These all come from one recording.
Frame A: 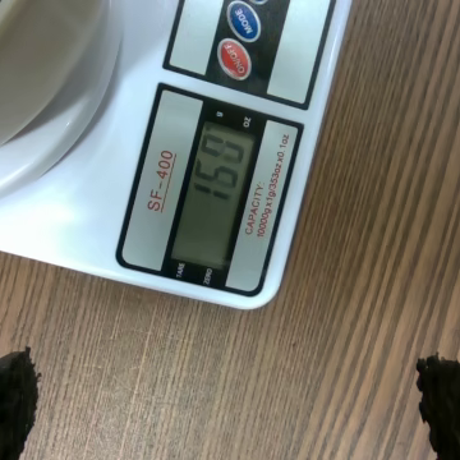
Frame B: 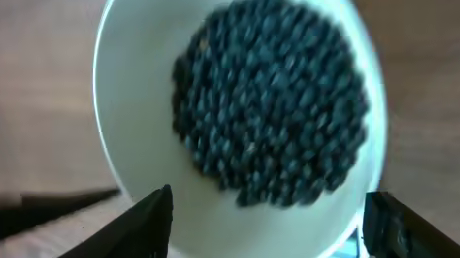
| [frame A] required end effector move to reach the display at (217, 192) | left 0in / up 1in / forward 3in |
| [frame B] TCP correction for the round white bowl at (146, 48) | left 3in / up 0in |
